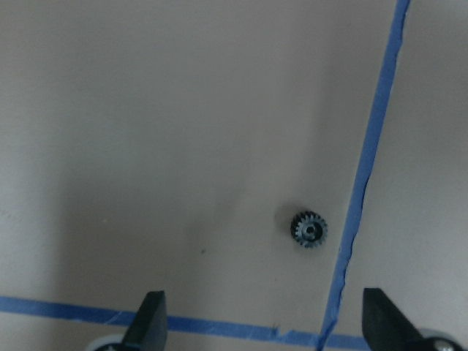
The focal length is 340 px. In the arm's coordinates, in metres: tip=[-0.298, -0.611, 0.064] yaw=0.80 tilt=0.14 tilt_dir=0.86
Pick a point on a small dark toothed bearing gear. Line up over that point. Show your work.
Small dark toothed bearing gear: at (309, 228)
Going straight down, the gripper lands at: (243, 256)
Error right in the picture ≈ 0.043 m
Error up in the picture ≈ 0.018 m
Picture right, in the arm's axes = (cos(yaw), sin(yaw)) = (cos(0.80), sin(0.80)) = (0.697, 0.717)
Picture up, in the arm's axes = (-sin(yaw), cos(yaw)) = (-0.717, 0.697)
Move = error right × picture right + error up × picture up = 0.043 × (0.697, 0.717) + 0.018 × (-0.717, 0.697) = (0.017, 0.043) m
Goal = tip + move = (-0.298, -0.611) + (0.017, 0.043) = (-0.281, -0.568) m
Distance to move = √(0.017² + 0.043²) = 0.046 m
Already lined up (within 0.02 m)? 0.046 ≥ 0.02, so no
